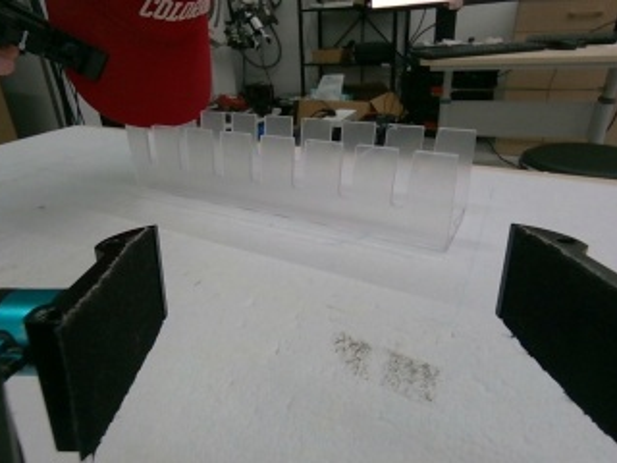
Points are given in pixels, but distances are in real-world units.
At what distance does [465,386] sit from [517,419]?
0.073 ft

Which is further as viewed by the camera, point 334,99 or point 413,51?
point 334,99

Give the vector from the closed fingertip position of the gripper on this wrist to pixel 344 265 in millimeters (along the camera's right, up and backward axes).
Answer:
(20, -16, -161)

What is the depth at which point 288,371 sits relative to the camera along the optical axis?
0.194 metres

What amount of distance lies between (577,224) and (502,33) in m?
2.447

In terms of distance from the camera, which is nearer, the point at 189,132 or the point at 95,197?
the point at 189,132

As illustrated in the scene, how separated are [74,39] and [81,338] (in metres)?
0.314

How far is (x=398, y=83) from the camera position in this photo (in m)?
2.964

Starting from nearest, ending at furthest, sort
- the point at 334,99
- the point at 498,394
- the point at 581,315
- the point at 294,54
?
1. the point at 581,315
2. the point at 498,394
3. the point at 334,99
4. the point at 294,54

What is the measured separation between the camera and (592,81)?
1925 mm

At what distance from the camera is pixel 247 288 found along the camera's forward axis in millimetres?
253

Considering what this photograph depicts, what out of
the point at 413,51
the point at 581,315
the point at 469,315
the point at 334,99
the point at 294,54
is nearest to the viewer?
the point at 581,315

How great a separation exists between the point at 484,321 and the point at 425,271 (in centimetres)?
5.3

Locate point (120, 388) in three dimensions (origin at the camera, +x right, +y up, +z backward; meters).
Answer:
(-0.036, -0.030, -0.078)

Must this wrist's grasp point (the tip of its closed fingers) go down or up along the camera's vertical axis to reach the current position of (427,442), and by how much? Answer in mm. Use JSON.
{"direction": "down", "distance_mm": 74}

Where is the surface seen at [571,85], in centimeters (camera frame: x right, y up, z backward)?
(121.2, 67.3, -198.2)

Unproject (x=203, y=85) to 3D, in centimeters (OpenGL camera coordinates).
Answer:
(-9.4, 13.0, -36.9)

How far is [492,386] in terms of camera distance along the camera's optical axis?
0.184 meters

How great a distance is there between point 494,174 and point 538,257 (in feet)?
1.150

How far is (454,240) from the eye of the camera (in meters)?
0.299

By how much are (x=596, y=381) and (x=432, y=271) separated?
0.625 feet

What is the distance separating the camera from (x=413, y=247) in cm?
29.1

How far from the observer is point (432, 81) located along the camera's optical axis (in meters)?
2.694

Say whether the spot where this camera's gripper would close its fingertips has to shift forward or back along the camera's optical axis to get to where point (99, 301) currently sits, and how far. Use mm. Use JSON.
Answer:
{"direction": "back", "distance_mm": 41}

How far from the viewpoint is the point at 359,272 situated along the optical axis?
0.871ft

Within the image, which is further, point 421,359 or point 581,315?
point 421,359

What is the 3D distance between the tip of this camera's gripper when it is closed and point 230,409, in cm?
10.0
